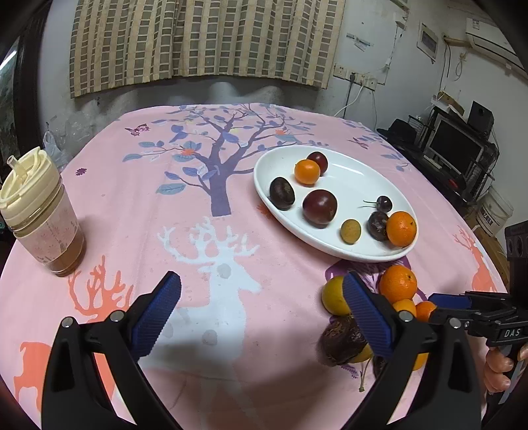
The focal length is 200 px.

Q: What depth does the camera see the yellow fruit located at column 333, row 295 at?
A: ~6 in
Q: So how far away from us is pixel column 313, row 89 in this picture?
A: ~39 in
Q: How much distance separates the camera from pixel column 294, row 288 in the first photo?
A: ~7 in
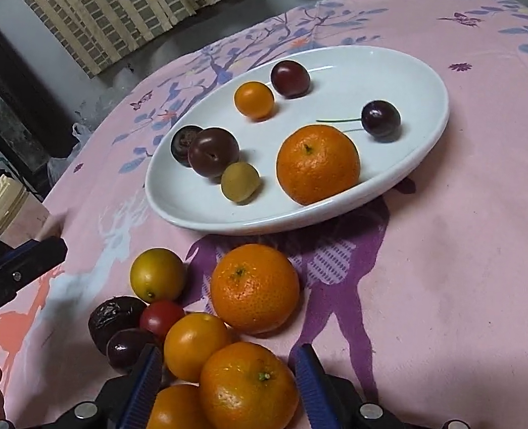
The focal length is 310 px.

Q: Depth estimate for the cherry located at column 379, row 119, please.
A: ~8 in
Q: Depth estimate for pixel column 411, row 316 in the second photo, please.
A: ~5 in
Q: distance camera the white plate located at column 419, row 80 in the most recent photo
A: ~8 in
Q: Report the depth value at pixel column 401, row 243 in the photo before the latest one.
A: ~8 in
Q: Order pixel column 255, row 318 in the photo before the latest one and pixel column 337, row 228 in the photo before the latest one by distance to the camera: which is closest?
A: pixel column 255, row 318 in the photo before the latest one
